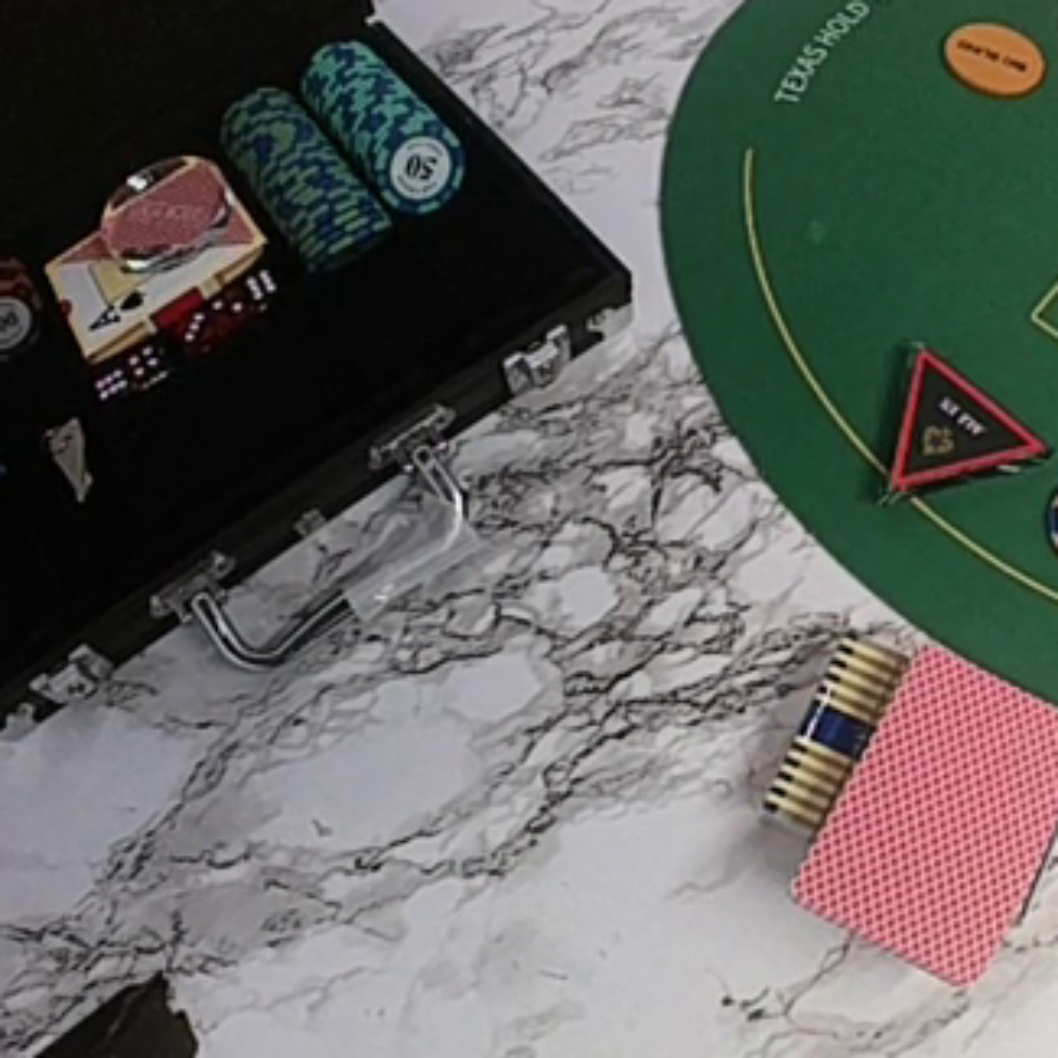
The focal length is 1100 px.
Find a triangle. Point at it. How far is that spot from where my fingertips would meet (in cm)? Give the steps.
Where the fingertips would meet: pixel (648, 1057), depth ~ 9.3 cm
Triangle: pixel (961, 434), depth ~ 38.8 cm
Ahead = object depth - fingertip depth = 38.8 - 9.3 = 29.5 cm
Right of the fingertips ~ 11.7 cm
Down from the fingertips ~ -7.2 cm
Straight-line distance = sqrt(ahead**2 + right**2 + down**2) = sqrt(29.5**2 + 11.7**2 + (-7.2)**2) = 32.5 cm
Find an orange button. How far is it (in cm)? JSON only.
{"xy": [997, 60], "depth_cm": 48.6}
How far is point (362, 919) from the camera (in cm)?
33.6
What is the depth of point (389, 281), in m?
0.430
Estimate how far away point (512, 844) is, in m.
0.345
